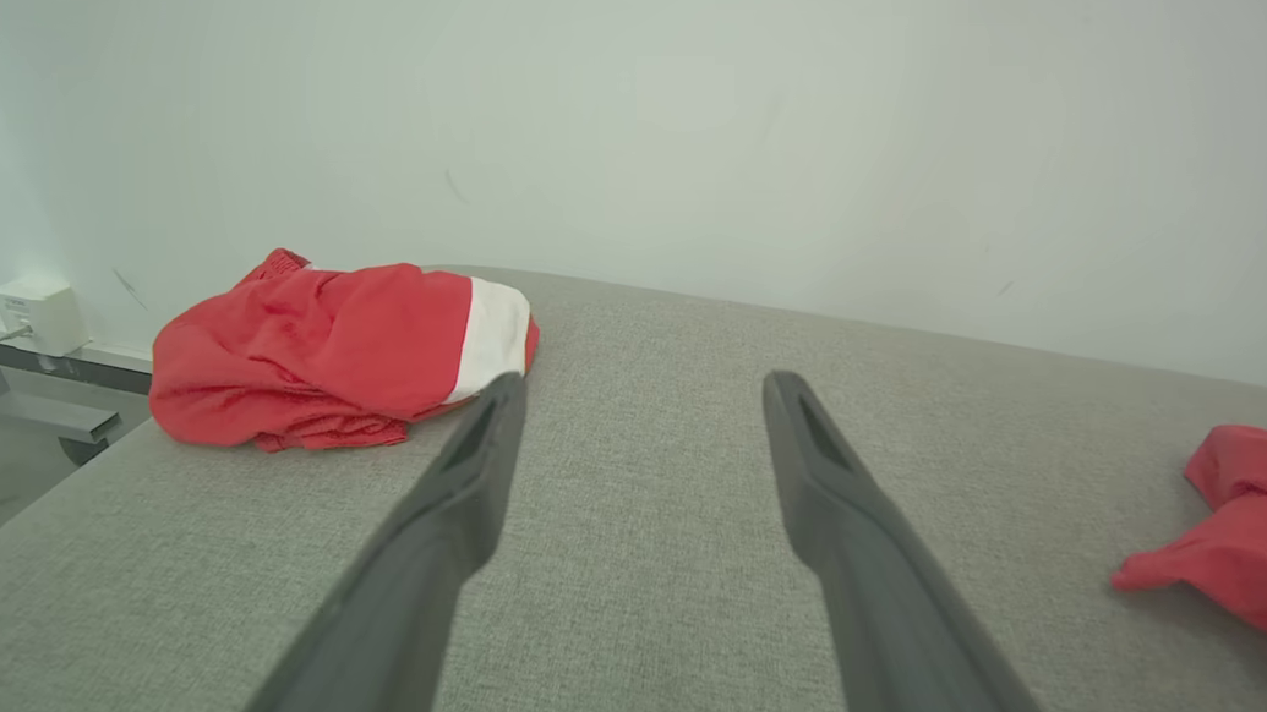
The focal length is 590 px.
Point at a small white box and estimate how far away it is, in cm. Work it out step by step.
Location: (38, 318)
Endpoints: (6, 328), (78, 306)
Size in pixels = √((78 - 6)² + (328 - 306)²) = 75 px
Actual size ≈ 9.6 cm
Depth = focal length × actual size / size in pixels = 590 × 9.6 / 75 = 75.5 cm
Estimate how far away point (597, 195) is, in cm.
60.8
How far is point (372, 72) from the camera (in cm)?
58.3
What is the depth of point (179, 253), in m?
0.709
